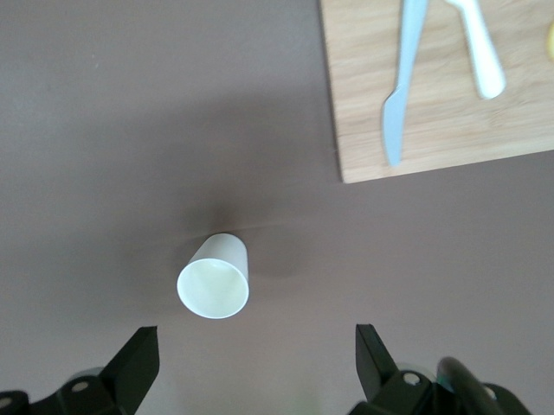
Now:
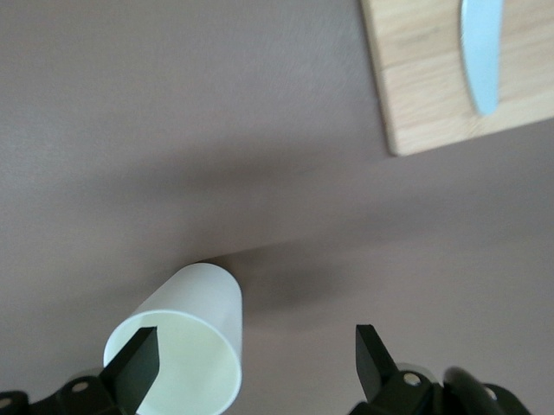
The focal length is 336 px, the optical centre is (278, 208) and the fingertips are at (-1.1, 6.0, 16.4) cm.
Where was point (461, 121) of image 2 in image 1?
[380, 168]
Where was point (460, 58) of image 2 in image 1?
[381, 135]
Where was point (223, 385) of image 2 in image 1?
[238, 296]
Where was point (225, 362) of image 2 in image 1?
[238, 286]
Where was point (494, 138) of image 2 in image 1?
[398, 178]
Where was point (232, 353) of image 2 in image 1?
[243, 280]
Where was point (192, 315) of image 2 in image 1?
[223, 261]
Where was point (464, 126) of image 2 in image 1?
[381, 171]
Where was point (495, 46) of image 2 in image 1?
[400, 130]
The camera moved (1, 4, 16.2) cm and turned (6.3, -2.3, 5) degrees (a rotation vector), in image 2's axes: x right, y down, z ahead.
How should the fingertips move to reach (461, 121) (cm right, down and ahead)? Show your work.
Match in image 1: (380, 168)
Lens distortion: small
With the camera's turn undone = (380, 168) rotated by (-6.3, 2.3, -5) degrees = (392, 195)
Shift in y = 195 - 121 = 74 px
Pixels from centre = 195 - 208 = -13 px
Depth = (focal length × move down - pixels from centre × move ahead) / shift = (336 × 4 - (-13) × 16.2) / 74 = (1344 - (-210.6)) / 74 = 1554.6 / 74 = 21.0 cm
Right of the camera = (x - centre x) × depth / focal length = (461 - 278) × 21.0 / 336 = 11.4 cm
Down from the camera = (y - centre y) × depth / focal length = (121 - 208) × 21.0 / 336 = -5.4 cm
Offset = (right, down, depth) - fingertips = (11.4, -5.4, 21.0) - (-1.1, 6.0, 16.4) = (12.5, -11.4, 4.6) cm
Would closing now pinch that exact spot? no
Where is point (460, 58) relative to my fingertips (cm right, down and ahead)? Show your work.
Match in image 1: (381, 135)
Lens distortion: small
With the camera's turn undone = (381, 135) rotated by (-6.3, 2.3, -5) degrees = (389, 163)
Shift in y = 163 - 58 = 105 px
Pixels from centre = 163 - 208 = -45 px
Depth = (focal length × move down - pixels from centre × move ahead) / shift = (336 × 4 - (-45) × 16.2) / 105 = (1344 - (-729)) / 105 = 2073 / 105 = 19.7 cm
Right of the camera ≈ 10.8 cm
Down from the camera ≈ -9.0 cm
Offset = (right, down, depth) - fingertips = (10.8, -9.0, 19.7) - (-1.1, 6.0, 16.4) = (11.9, -15.0, 3.3) cm
Would closing now pinch that exact spot? no
